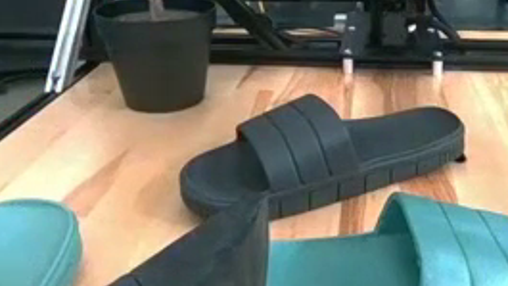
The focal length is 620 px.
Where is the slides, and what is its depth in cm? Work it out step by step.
Location: (324, 150)
Opposite edges: (303, 97), (335, 202)
Span in the image = sqrt((335 - 303)**2 + (202 - 97)**2) = 110 px
Actual span ~ 8.5 cm
Distance = focal length * actual span / span in the image = 620 * 8.5 / 110 = 47.9 cm
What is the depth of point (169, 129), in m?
0.592
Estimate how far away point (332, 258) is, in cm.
34.8
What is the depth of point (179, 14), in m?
0.661
